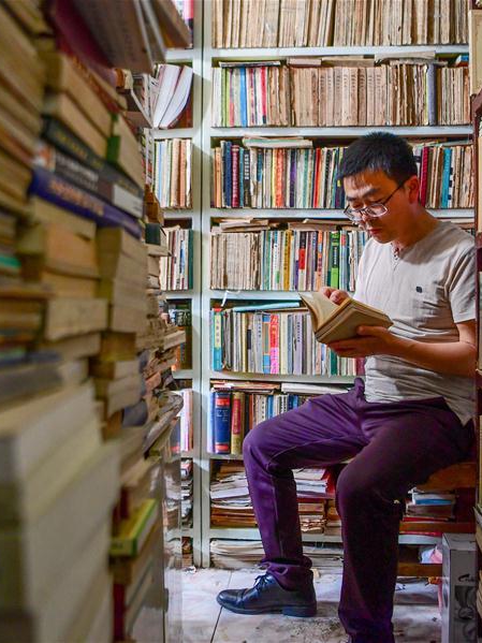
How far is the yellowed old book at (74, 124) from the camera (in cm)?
68.3
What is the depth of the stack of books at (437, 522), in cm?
180.0
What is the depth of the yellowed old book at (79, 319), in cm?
66.2
